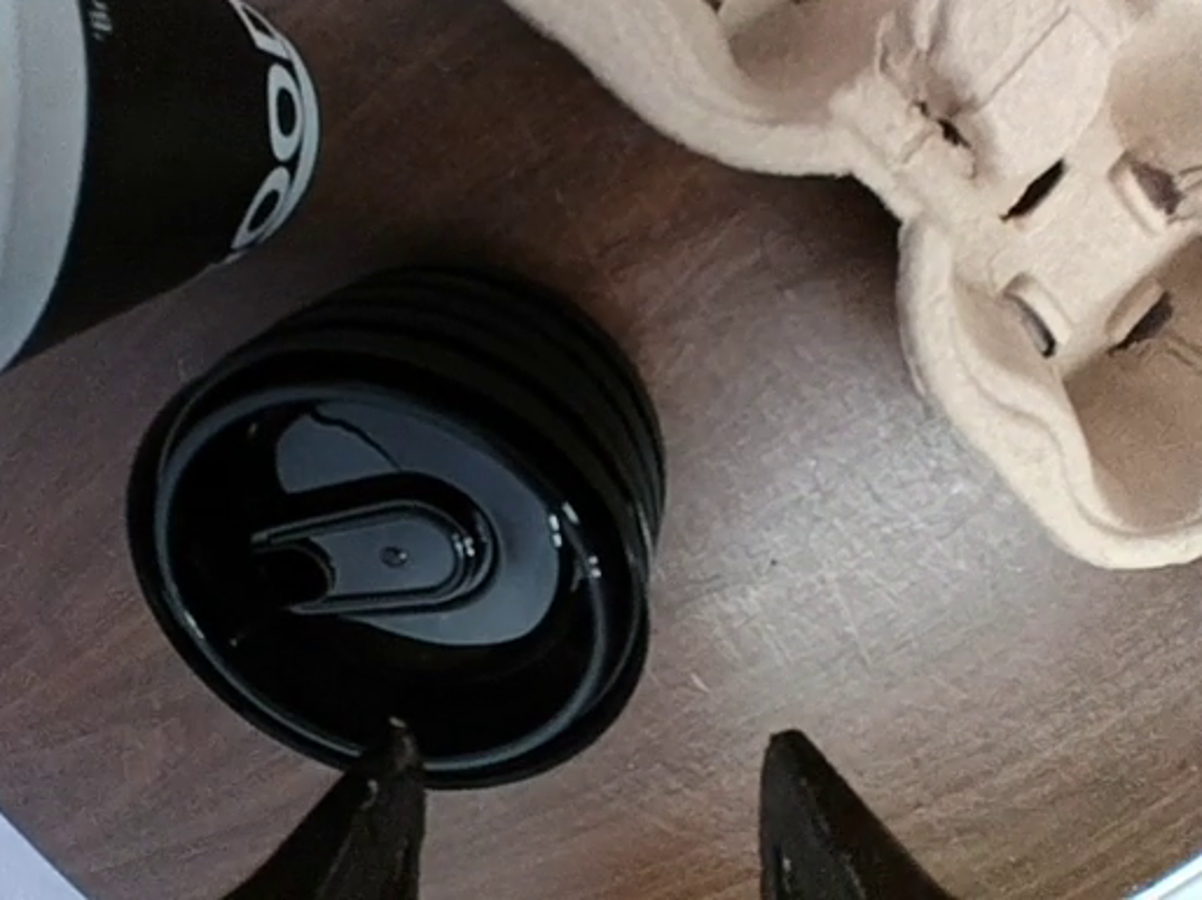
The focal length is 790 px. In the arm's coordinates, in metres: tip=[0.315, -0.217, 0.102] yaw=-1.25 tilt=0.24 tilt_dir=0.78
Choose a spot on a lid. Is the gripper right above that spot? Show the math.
Lid: pixel (401, 508)
Spot straight below the gripper: (610, 666)
Error right in the image ≈ -0.036 m
Error up in the image ≈ 0.021 m
Image right, in the arm's axes = (cos(yaw), sin(yaw)) = (cos(-1.25), sin(-1.25)) = (0.315, -0.949)
Image up, in the arm's axes = (-sin(yaw), cos(yaw)) = (0.949, 0.315)
Move = error right * image right + error up * image up = -0.036 * (0.315, -0.949) + 0.021 * (0.949, 0.315) = (0.009, 0.041) m
New position = tip + move = (0.315, -0.217) + (0.009, 0.041) = (0.324, -0.176) m
Length of the move = sqrt(0.009^2 + 0.041^2) = 0.042 m
Lined up (within 0.02 m)? 0.042 >= 0.02, so no
